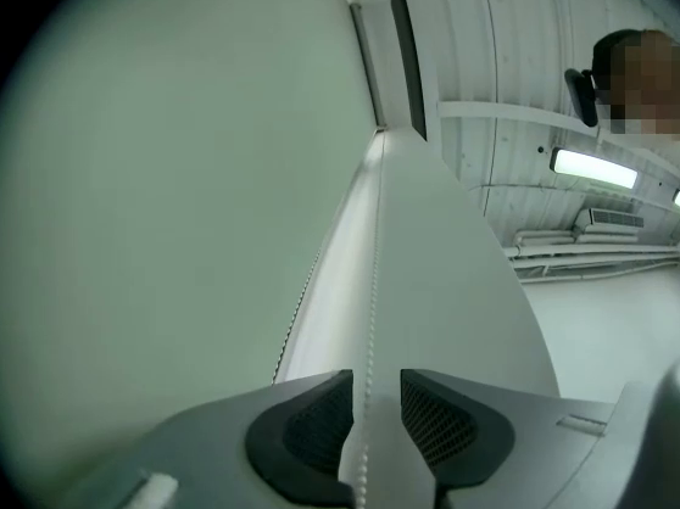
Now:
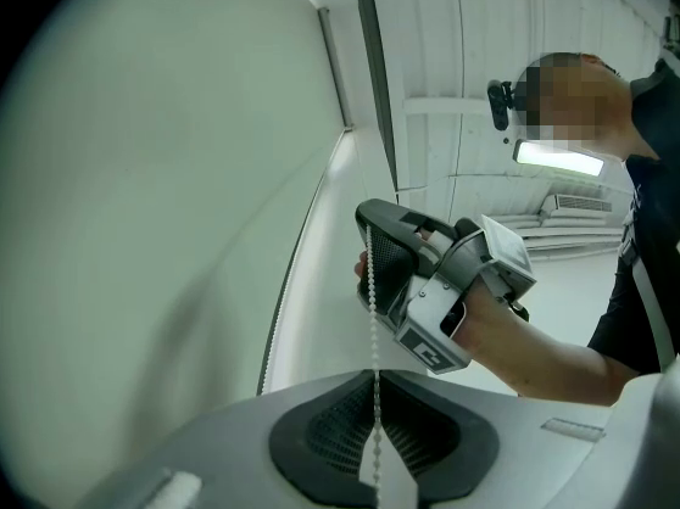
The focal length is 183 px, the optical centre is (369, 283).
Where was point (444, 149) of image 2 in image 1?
[477, 156]
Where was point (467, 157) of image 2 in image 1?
[501, 166]
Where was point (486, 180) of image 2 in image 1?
[520, 192]
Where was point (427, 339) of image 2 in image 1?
moved
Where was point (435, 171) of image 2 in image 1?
[468, 179]
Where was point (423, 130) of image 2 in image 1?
[456, 136]
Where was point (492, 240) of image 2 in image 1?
moved
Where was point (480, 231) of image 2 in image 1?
moved
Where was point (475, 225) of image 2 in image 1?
moved
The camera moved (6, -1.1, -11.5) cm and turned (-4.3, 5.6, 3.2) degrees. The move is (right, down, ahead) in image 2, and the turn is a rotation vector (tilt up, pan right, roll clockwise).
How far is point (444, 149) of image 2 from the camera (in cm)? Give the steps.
In image 1: (477, 156)
Lens distortion: too large to triangulate
Depth ≈ 127.7 cm
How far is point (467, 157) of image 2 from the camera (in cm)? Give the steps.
In image 1: (501, 166)
Lens distortion: too large to triangulate
Depth ≈ 131.4 cm
